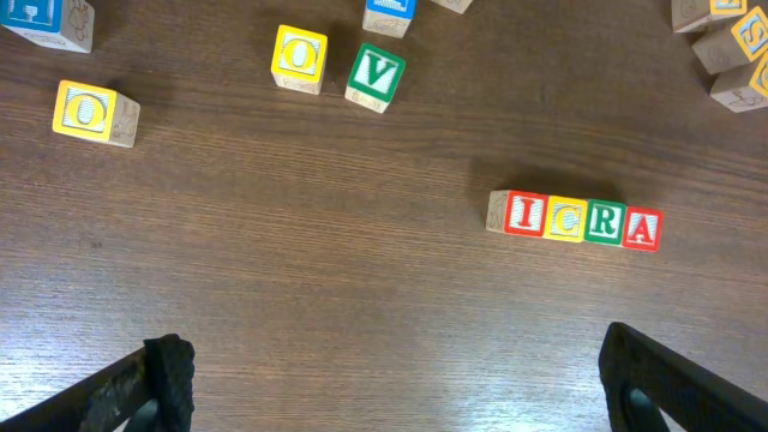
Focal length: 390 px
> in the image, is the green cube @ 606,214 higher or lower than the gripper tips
higher
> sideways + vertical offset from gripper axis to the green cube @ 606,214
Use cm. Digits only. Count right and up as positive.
(15.8, -4.7)
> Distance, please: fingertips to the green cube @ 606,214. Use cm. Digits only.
24.2
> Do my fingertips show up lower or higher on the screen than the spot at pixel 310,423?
higher
